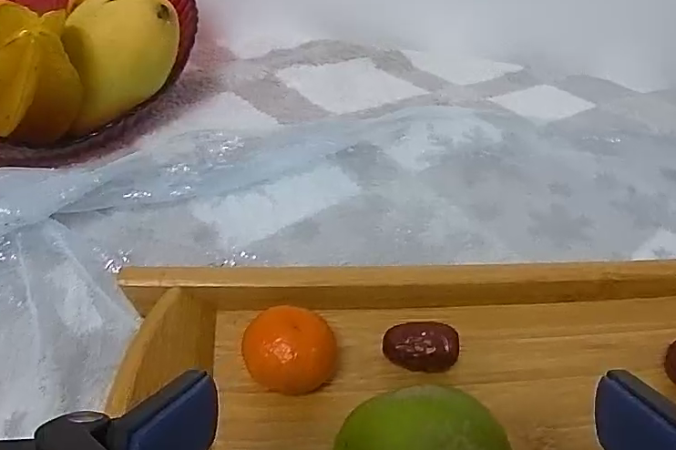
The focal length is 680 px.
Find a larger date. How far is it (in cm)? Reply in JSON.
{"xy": [421, 346], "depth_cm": 27.6}
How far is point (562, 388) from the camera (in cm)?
28.6
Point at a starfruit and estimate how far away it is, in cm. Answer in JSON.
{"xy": [18, 87], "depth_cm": 33.9}
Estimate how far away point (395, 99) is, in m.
0.513
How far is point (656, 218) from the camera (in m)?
0.414
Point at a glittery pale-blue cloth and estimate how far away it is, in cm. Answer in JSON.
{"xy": [507, 178], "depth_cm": 42.8}
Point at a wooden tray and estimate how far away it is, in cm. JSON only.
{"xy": [469, 279], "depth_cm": 31.0}
